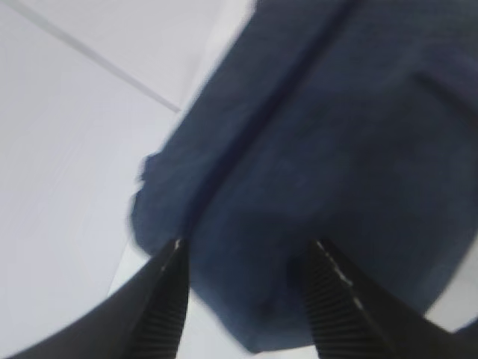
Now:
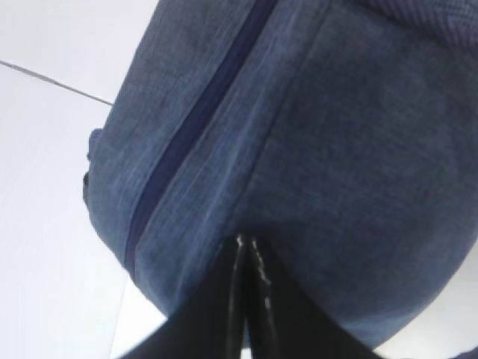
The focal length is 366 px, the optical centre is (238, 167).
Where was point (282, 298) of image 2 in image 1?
on the gripper
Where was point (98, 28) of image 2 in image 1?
[129, 27]
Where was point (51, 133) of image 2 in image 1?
[73, 116]
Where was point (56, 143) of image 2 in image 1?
[76, 126]
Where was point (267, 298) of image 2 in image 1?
on the gripper
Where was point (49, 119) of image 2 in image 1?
[74, 103]
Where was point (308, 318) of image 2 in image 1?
on the gripper
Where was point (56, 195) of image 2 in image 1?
[69, 174]
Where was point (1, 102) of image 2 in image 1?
[35, 82]
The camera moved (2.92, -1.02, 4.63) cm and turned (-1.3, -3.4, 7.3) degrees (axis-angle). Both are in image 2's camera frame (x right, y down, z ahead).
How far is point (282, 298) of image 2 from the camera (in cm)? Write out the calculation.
Same point in image 1: it moves with the camera, so can't triangulate
Estimated depth ≈ 8.1 cm
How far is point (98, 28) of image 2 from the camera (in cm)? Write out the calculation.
Same point in image 1: (129, 27)
Lens distortion: small
Without the rotation = (129, 27) rotated by (1.3, 3.4, -7.3) degrees = (134, 33)
Disparity in x = 134 - 98 = 36 px
Pixels from centre = 134 - 238 = -104 px
Depth = (focal length * move right - pixels from centre * move ahead) / disparity = (366 * 2.92 - (-104) * 4.63) / 36 = (1068.72 - (-481.52)) / 36 = 1550.24 / 36 = 43.1 cm
